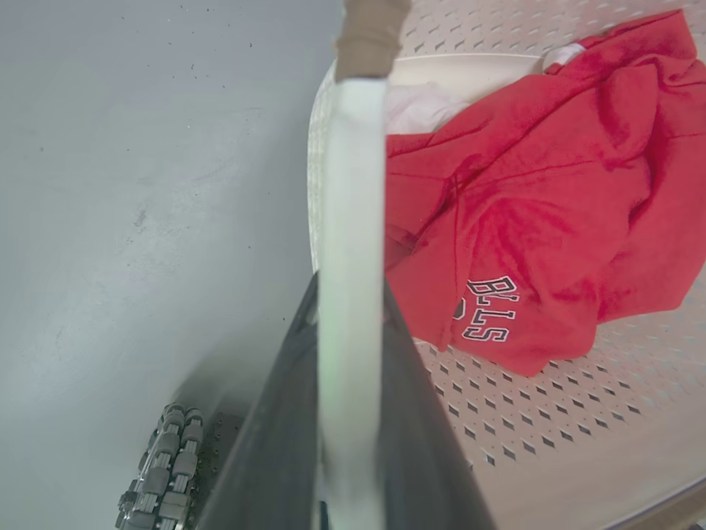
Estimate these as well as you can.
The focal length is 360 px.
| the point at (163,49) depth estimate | 38.5 cm |
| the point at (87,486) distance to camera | 41.8 cm |
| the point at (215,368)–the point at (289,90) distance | 35.4 cm |
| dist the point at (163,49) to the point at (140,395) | 41.1 cm |
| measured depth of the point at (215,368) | 46.2 cm |
